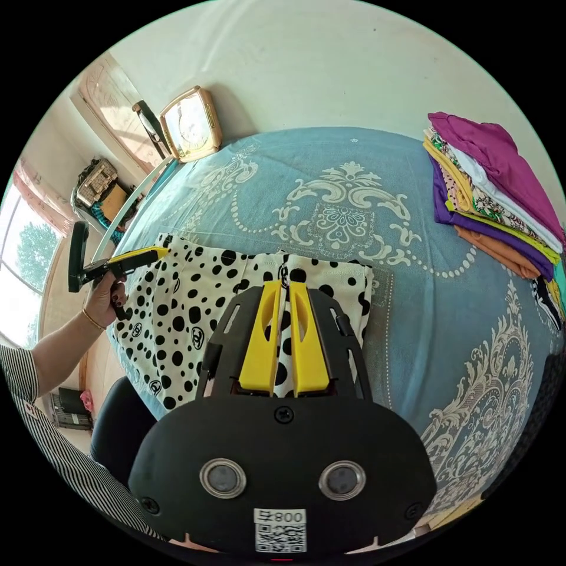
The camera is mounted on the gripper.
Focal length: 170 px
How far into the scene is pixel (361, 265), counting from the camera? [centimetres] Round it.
19 centimetres
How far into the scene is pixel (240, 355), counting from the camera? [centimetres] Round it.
7 centimetres
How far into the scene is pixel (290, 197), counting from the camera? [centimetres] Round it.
31 centimetres
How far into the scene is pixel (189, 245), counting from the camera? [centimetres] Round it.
32 centimetres
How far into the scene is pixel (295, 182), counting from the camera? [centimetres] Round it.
33 centimetres
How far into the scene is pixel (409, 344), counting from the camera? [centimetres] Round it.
16 centimetres
